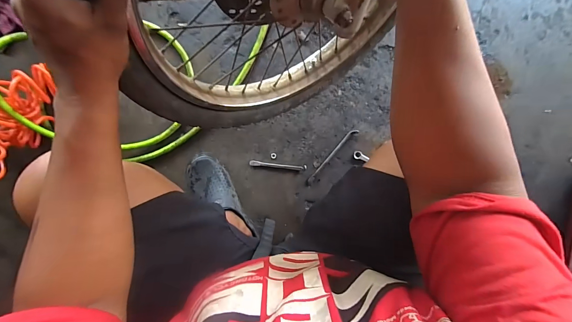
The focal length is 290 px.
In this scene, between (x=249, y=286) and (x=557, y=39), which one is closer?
(x=249, y=286)

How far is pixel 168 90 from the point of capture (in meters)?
0.372

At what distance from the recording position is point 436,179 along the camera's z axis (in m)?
0.282

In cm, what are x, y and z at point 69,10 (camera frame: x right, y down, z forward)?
(-17.0, -11.8, 22.4)

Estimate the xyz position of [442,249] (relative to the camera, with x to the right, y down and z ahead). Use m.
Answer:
(0.132, 0.075, 0.247)

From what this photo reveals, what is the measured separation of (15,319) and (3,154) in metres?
0.609

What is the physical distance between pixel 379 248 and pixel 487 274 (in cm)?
16.4

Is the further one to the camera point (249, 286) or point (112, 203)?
point (249, 286)

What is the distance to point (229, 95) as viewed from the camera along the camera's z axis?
1.615 feet

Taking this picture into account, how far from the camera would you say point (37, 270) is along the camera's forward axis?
0.792 ft

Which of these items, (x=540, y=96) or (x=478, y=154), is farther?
(x=540, y=96)

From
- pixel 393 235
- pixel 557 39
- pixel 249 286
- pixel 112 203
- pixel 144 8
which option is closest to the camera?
pixel 112 203

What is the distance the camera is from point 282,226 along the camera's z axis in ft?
2.414

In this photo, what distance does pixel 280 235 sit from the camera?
0.737 m

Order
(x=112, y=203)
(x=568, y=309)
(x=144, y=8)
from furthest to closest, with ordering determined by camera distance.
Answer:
1. (x=144, y=8)
2. (x=112, y=203)
3. (x=568, y=309)

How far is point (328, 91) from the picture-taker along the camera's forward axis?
0.726 metres

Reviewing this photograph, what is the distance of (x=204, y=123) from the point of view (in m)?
0.468

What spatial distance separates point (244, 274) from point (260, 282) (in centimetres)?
2.0

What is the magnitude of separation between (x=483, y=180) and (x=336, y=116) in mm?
494

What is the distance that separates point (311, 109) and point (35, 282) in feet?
1.986

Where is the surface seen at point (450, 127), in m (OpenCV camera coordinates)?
(0.143, -0.029, 0.257)

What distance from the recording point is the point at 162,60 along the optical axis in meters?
0.354

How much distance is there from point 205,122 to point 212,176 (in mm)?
237
